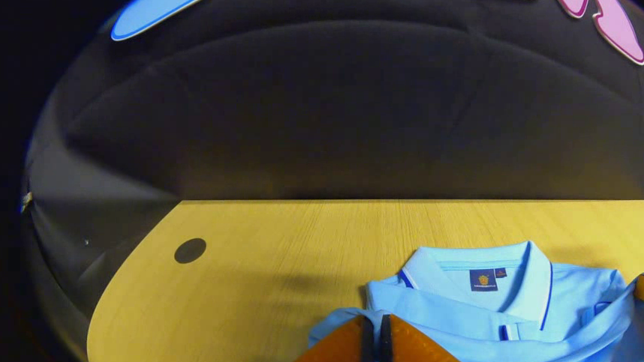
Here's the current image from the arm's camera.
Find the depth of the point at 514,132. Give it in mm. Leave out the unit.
199

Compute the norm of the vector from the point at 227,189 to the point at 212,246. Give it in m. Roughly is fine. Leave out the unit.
0.10

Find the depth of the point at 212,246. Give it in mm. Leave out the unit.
286

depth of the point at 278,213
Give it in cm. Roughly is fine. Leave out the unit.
33

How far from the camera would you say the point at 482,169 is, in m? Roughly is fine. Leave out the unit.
0.25

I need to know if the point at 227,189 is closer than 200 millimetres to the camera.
no

